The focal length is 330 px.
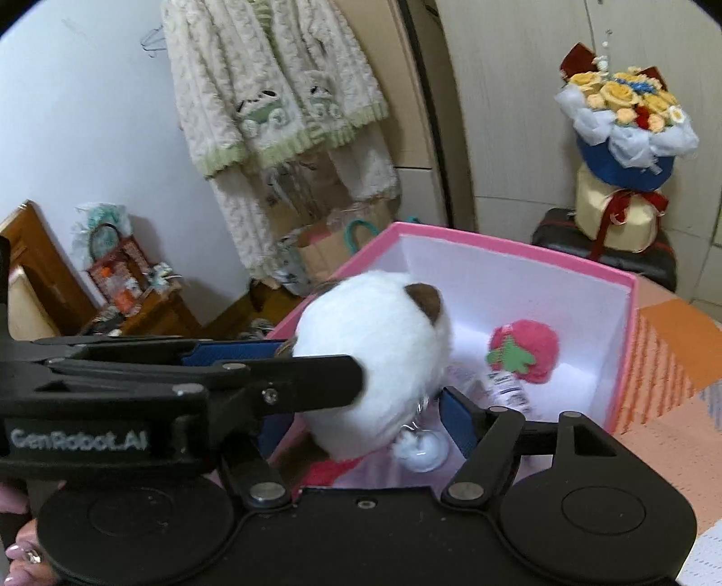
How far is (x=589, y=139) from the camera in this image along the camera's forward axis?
38.3 cm

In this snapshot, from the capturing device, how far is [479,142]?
29.15 inches

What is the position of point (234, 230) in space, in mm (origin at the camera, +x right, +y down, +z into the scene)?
(-353, -236, 844)

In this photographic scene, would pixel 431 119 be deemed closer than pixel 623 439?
No

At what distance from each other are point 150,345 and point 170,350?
10mm

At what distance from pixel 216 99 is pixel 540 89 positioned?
731 millimetres

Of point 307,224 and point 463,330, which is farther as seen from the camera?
point 307,224

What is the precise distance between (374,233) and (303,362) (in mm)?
987

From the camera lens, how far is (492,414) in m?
0.102

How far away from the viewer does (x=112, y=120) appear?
0.811 m

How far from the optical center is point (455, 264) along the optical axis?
276 mm

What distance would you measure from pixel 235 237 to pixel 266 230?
0.089 metres

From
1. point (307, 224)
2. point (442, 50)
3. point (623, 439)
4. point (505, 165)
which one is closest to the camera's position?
point (623, 439)

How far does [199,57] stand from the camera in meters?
0.518

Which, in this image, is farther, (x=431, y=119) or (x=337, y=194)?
(x=337, y=194)

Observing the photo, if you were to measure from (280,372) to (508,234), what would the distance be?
0.935m

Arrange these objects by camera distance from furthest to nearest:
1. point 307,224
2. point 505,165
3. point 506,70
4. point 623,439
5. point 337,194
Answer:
point 307,224, point 337,194, point 505,165, point 506,70, point 623,439

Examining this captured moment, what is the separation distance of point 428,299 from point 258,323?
1407mm

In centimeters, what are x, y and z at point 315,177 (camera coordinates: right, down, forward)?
(-19.4, -54.9, 123.5)

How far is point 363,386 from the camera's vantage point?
117 mm

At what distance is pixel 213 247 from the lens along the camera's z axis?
134.9 centimetres

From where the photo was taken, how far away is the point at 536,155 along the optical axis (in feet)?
2.221

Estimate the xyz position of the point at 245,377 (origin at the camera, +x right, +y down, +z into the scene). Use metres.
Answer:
(-0.032, 0.016, 0.086)
